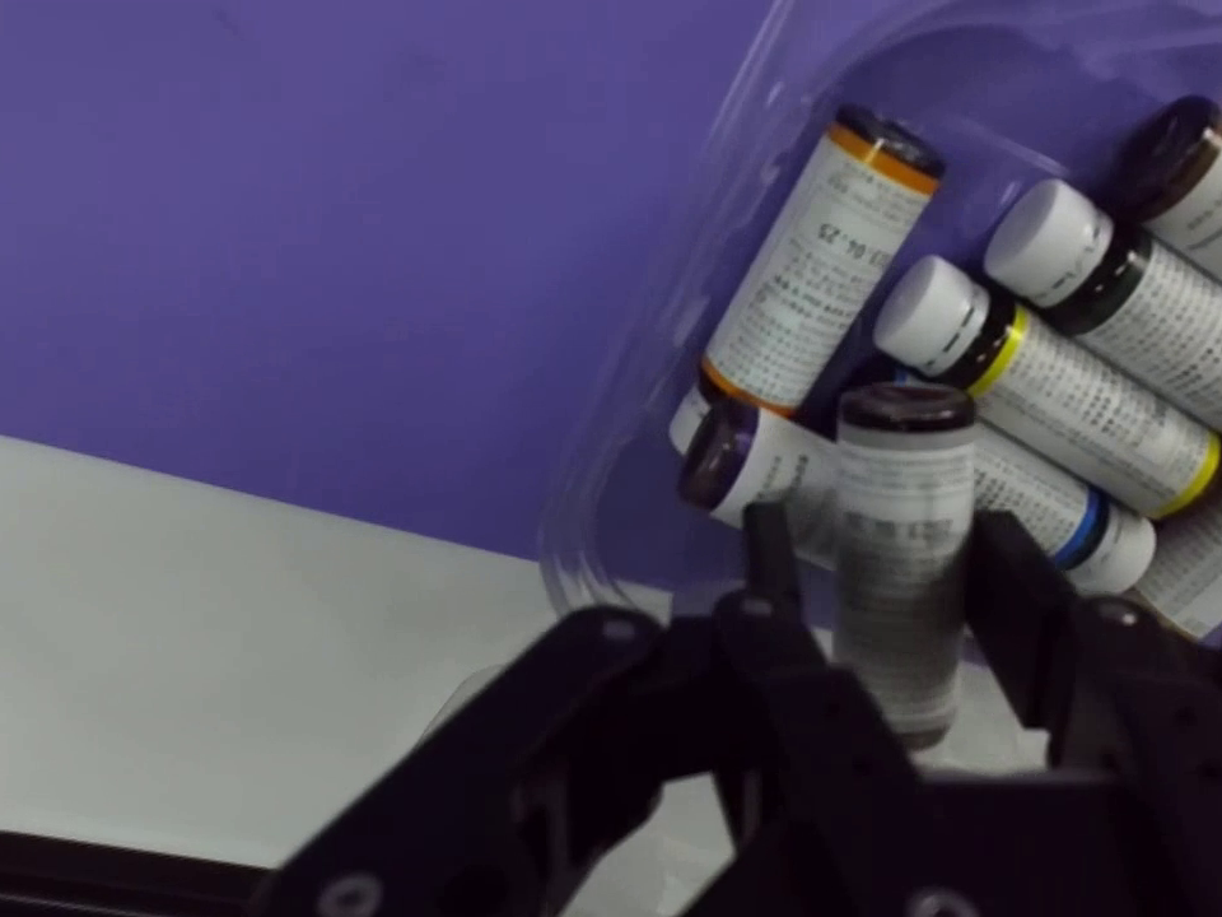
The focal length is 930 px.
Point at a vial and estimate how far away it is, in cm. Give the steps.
Position in the image: (1124, 297)
Opposite edges: (1137, 378), (1203, 274)
Span in the image = sqrt((1203 - 1137)**2 + (378 - 274)**2) = 123 px
Physical span ~ 2.4 cm
Depth = focal length * physical span / span in the image = 930 * 2.4 / 123 = 18.1 cm
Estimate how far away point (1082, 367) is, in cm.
19.9
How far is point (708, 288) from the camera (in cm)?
21.2
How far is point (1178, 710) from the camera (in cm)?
9.8
